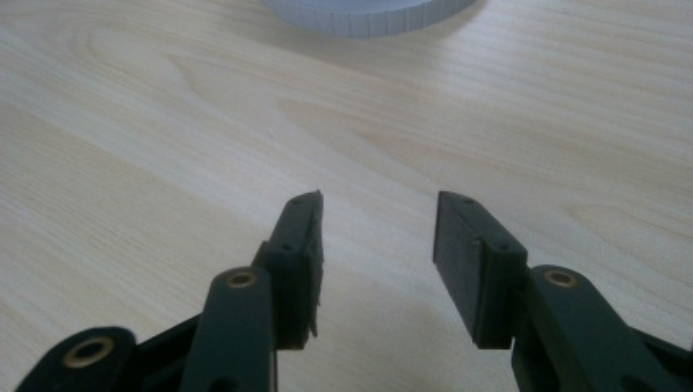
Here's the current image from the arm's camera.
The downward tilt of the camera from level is 65 deg.
